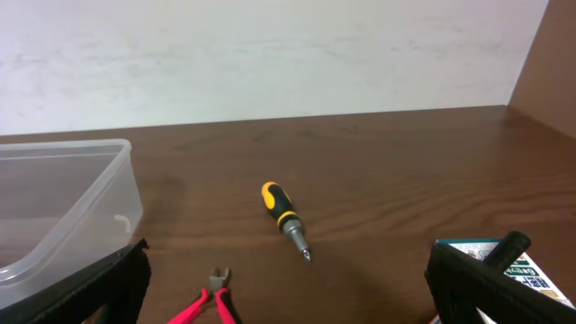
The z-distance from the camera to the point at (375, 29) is 53.0 centimetres.
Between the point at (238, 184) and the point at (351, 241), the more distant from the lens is the point at (238, 184).
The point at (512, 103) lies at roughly 62.4 centimetres from the camera.
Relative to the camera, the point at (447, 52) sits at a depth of 56.4 centimetres.
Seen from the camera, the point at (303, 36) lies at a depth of 52.5 centimetres.
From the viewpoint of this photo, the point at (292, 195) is 39.2 centimetres away.
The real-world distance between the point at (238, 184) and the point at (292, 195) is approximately 8.1 centimetres.
